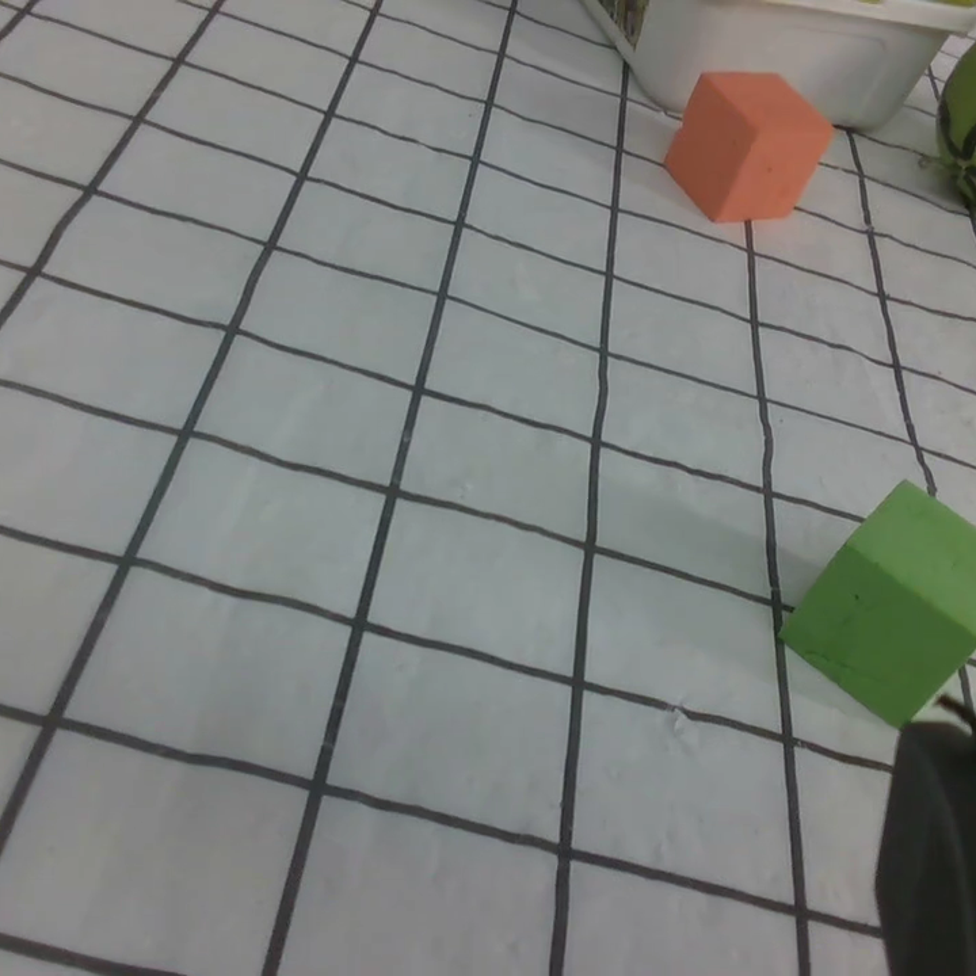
The camera is separated from the green cube at (904,617) by 0.268 m.
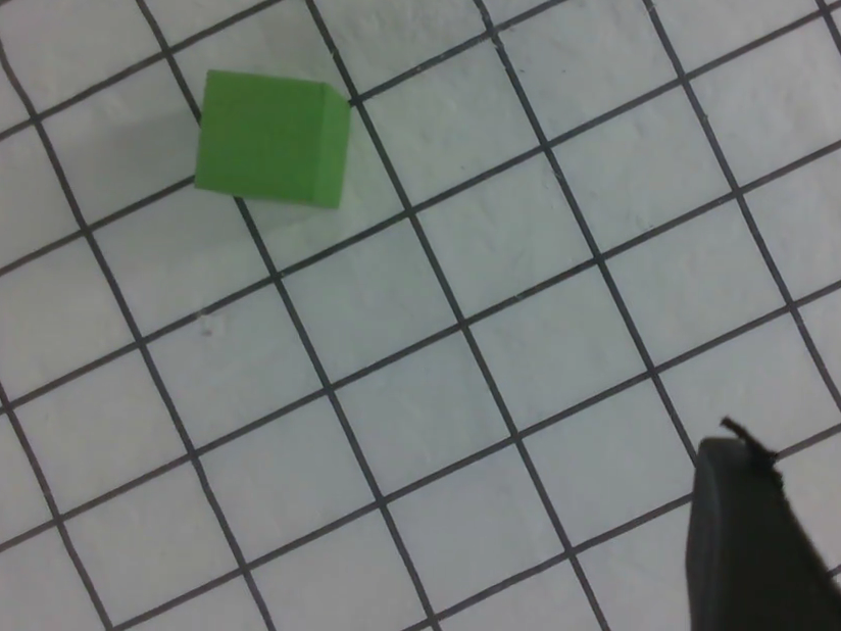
The camera is separated from the green cube at (275,139) by 0.262 m.
